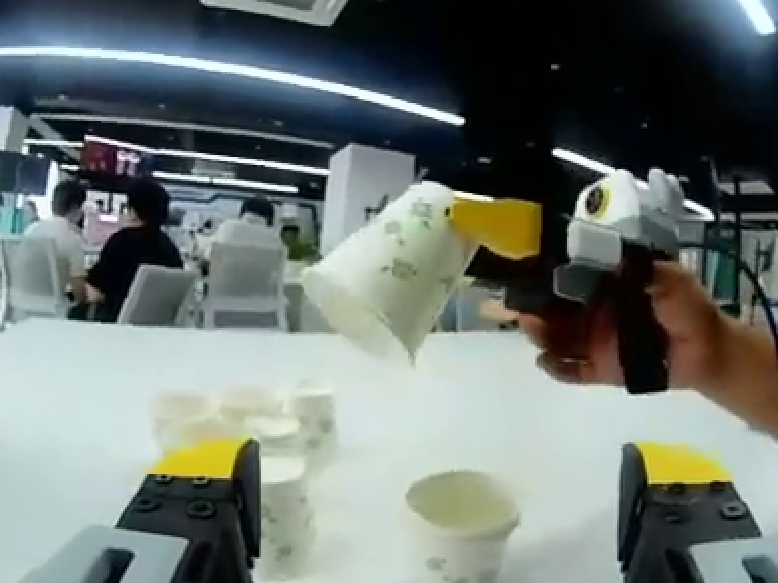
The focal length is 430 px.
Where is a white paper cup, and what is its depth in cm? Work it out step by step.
Location: (384, 284)
Edge pixels: (366, 227), (437, 317)
Apparent size = sqrt((437 - 366)^2 + (317 - 227)^2) = 115 px
Actual size ≈ 5.6 cm
Distance from the camera = focal length * actual size / apparent size = 430 * 5.6 / 115 = 20.9 cm
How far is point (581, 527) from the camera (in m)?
0.325
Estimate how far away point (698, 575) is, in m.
0.047
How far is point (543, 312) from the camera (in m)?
0.281
